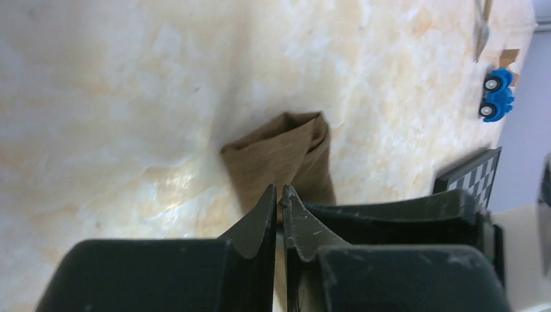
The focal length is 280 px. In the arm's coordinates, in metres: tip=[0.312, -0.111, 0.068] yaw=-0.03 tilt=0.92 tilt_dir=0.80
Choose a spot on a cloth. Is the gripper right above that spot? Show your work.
Cloth: pixel (280, 156)
Going straight down, the gripper lands at: (230, 171)
Gap right in the image ≈ 0.026 m
Gap up in the image ≈ 0.011 m
Image right, in the arm's axes = (cos(yaw), sin(yaw)) = (cos(-0.03), sin(-0.03)) = (1.000, -0.030)
Image up, in the arm's axes = (-sin(yaw), cos(yaw)) = (0.030, 1.000)
Move = gap right × image right + gap up × image up = 0.026 × (1.000, -0.030) + 0.011 × (0.030, 1.000) = (0.026, 0.010) m
Target = tip + move = (0.312, -0.111) + (0.026, 0.010) = (0.338, -0.101) m
Length of the move = √(0.026² + 0.010²) = 0.028 m
Lined up (within 0.02 m)? 0.028 ≥ 0.02, so no
